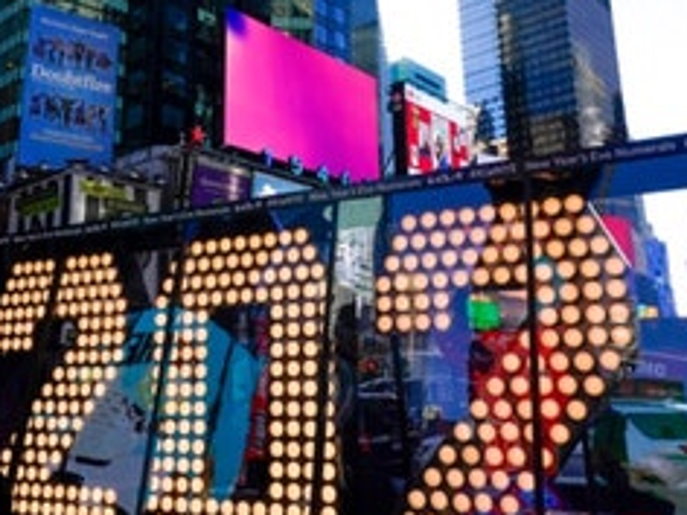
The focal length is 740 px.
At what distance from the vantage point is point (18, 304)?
21.3 ft

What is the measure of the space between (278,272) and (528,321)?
6.38 feet

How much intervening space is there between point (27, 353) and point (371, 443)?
3212 millimetres

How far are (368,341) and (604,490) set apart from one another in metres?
2.57

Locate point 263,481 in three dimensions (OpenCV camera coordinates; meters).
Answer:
(-0.54, 1.49, 4.94)

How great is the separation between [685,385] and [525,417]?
10.1m

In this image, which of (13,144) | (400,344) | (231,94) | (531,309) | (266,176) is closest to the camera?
(531,309)

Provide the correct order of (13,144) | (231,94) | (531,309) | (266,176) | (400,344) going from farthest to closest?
(13,144) → (266,176) → (231,94) → (400,344) → (531,309)

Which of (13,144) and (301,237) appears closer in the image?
(301,237)

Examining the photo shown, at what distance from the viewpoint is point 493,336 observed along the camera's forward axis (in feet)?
15.0

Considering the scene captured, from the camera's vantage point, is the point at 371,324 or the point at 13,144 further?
the point at 13,144

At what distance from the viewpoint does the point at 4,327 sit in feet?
21.3

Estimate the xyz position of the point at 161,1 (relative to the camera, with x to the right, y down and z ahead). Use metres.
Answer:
(-19.08, -26.76, 76.40)

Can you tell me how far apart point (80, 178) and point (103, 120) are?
143 inches

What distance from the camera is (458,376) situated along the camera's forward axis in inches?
186

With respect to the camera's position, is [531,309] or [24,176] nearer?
[531,309]

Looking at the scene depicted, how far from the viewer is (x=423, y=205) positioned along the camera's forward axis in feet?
16.2

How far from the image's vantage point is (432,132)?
1722 inches

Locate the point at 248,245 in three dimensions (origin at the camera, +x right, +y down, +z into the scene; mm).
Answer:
(-722, -91, 5578)

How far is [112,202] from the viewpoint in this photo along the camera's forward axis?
1731 inches

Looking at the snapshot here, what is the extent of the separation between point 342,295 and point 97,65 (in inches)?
1603

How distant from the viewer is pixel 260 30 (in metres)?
38.7

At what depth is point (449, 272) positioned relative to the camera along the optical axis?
4.75 meters
